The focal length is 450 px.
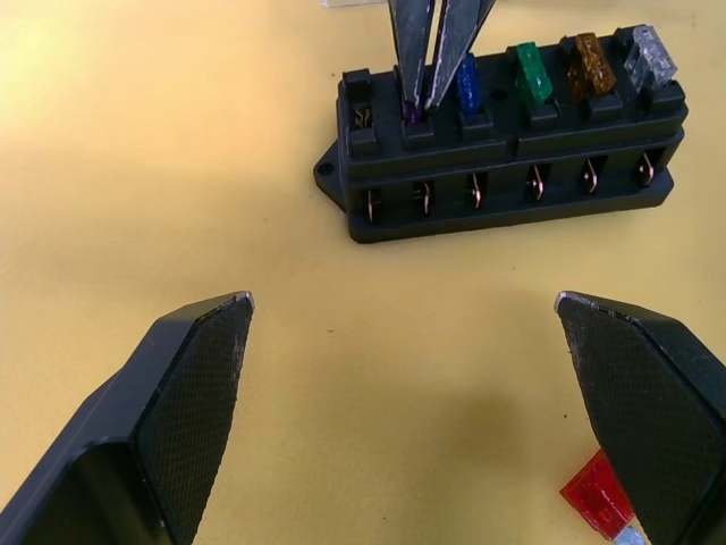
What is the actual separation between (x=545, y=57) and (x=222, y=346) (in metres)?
0.124

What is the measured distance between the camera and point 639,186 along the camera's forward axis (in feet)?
0.447

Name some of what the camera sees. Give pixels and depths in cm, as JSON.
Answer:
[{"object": "purple fuse", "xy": [413, 110], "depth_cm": 12.6}]

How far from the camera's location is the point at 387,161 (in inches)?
4.97

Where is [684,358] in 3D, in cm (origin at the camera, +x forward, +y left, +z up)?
(6.7, -4.7, -1.3)

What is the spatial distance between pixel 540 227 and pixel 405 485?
0.086 metres

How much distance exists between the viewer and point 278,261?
0.145 m

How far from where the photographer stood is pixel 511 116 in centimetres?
12.8

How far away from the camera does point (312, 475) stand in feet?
0.365

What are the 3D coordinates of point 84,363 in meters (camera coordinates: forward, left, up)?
(0.133, 0.082, -0.027)

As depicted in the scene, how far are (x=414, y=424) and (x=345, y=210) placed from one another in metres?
0.071

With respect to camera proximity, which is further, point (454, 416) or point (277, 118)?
point (277, 118)

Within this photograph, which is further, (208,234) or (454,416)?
(208,234)

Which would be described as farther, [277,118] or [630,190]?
[277,118]

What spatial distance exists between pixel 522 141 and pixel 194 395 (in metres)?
0.104

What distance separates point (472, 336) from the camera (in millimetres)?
124

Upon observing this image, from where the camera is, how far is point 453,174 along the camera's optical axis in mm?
129

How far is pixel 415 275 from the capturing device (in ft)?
0.450
